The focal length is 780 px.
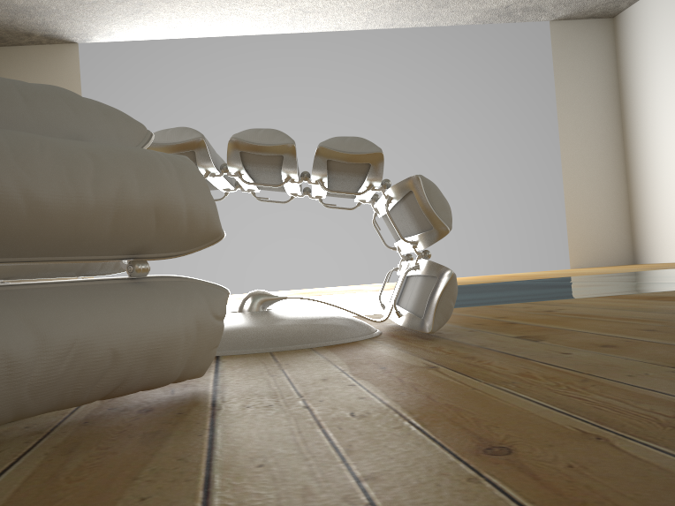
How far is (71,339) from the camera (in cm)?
74

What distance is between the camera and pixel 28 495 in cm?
52

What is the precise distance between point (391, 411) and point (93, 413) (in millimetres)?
336

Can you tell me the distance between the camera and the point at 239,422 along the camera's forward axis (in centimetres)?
74

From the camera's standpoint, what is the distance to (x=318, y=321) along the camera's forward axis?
1.53 m

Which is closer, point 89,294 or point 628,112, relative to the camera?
point 89,294

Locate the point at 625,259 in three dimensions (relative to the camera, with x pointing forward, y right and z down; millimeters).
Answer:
(7852, 2821, 61)

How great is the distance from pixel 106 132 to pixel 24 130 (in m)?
0.13

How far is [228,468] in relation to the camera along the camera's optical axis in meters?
0.56

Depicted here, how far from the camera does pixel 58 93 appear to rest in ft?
3.05

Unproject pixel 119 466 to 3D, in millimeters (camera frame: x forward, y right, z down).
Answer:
(585, -165, 162)

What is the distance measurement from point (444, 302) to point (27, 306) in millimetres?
851

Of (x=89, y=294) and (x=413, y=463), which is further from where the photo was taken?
(x=89, y=294)

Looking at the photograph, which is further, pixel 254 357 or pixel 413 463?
pixel 254 357

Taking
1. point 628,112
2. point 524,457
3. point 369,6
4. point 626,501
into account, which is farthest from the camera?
point 628,112

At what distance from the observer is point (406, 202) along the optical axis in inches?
57.5

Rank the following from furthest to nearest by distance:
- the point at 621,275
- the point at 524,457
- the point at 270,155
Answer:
1. the point at 621,275
2. the point at 270,155
3. the point at 524,457

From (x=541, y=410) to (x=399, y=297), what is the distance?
982 mm

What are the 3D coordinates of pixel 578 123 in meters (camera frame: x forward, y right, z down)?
(7.84, 2.36, -1.27)

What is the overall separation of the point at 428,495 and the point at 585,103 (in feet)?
26.0

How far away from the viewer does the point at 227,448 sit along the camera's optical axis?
24.7 inches

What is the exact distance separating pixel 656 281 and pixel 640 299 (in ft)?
4.12

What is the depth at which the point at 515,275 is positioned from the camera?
6849 millimetres
